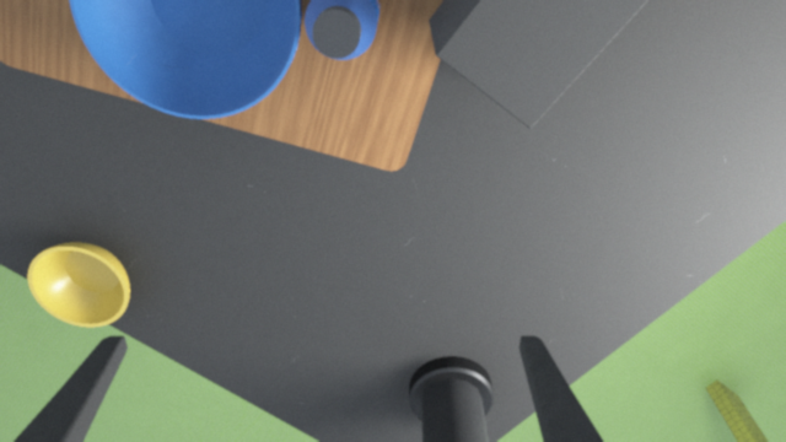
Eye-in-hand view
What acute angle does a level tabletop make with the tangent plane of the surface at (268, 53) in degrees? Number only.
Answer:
46
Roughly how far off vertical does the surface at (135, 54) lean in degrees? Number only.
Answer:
33
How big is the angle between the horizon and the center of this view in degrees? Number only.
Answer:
61
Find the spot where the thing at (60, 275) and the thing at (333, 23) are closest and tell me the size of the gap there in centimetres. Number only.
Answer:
28.6
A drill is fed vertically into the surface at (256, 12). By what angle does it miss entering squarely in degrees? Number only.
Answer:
0
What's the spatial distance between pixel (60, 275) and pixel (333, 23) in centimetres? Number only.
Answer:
39.4
